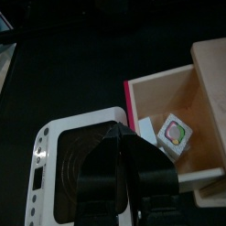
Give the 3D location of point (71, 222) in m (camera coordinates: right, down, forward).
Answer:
(-0.065, 0.130, 0.222)

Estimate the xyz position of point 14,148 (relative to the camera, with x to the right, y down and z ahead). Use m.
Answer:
(-0.210, 0.057, 0.300)

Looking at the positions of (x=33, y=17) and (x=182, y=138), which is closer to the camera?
(x=182, y=138)

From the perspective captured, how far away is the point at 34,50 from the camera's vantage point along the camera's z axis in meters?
0.44

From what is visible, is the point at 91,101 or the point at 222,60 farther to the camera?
the point at 91,101

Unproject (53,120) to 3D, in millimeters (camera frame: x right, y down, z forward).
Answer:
(-132, 12, 316)

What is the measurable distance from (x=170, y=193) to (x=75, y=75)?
334mm

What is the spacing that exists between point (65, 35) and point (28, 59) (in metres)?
0.12

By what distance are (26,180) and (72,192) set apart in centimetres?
9.9

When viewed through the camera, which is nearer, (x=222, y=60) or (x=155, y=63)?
(x=222, y=60)

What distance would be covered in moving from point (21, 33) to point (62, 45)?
159 mm

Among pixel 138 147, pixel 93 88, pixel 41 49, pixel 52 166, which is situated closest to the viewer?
pixel 138 147

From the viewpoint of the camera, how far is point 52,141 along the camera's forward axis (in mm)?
283

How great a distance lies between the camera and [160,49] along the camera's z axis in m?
0.36

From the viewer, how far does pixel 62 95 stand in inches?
13.50

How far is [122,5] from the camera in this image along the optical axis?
391mm

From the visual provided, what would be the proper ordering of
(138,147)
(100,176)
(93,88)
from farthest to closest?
(93,88) > (138,147) > (100,176)

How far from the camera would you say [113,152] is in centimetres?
9.3

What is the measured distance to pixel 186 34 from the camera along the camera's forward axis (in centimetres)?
37.1

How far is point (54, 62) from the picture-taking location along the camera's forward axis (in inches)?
15.74

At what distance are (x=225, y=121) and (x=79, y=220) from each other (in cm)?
17.4

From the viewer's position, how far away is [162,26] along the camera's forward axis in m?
0.40

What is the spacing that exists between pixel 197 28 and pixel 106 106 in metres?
0.29
